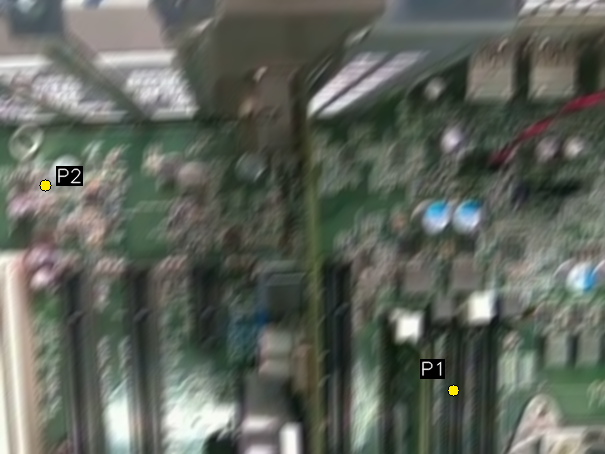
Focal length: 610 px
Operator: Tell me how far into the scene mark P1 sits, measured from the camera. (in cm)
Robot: 19.9 cm
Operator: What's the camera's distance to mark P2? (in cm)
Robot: 18.3 cm
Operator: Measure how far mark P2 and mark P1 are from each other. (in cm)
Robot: 14.5 cm
